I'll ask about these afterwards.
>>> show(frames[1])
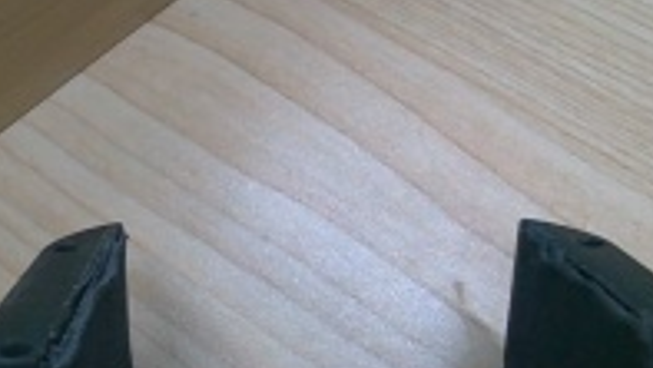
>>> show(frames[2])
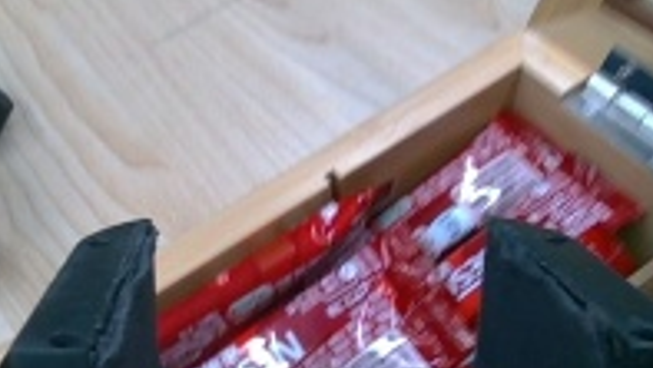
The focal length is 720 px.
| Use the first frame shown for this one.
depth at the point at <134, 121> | 12.9 cm |
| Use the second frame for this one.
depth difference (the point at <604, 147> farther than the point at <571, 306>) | 12.3 cm |
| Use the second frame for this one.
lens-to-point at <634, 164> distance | 20.0 cm |
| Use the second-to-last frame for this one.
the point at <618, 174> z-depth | 13.1 cm |
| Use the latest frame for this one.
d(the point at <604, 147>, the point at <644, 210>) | 2.0 cm |
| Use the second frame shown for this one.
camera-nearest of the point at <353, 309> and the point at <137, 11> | the point at <353, 309> |
